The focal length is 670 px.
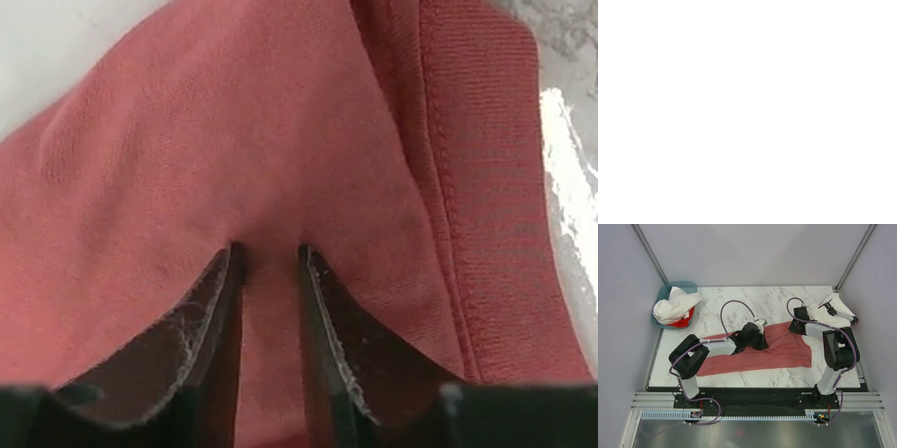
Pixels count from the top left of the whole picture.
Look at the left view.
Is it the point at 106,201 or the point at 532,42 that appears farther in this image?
the point at 106,201

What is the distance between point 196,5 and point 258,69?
21 mm

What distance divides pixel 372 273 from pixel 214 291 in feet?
0.141

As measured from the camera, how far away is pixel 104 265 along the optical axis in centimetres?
16.2

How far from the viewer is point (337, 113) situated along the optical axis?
13.4 cm

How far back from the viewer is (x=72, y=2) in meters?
0.149

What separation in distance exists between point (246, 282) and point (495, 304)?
0.055m

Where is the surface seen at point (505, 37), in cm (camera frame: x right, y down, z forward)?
(4.0, -3.6, 12.9)

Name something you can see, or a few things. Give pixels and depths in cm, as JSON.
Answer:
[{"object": "ribbed collar", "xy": [487, 191], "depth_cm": 13.9}]

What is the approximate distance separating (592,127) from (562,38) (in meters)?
0.019

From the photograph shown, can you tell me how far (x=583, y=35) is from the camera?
12.9 centimetres

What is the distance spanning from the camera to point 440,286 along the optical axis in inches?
5.71

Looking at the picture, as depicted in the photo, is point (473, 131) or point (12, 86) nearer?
point (473, 131)

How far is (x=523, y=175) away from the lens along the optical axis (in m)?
0.137

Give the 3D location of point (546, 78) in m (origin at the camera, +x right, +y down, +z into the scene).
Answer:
(0.049, -0.029, 0.133)

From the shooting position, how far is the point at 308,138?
13.7 cm

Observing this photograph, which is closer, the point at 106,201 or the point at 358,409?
the point at 358,409

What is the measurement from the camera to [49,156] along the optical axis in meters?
0.155
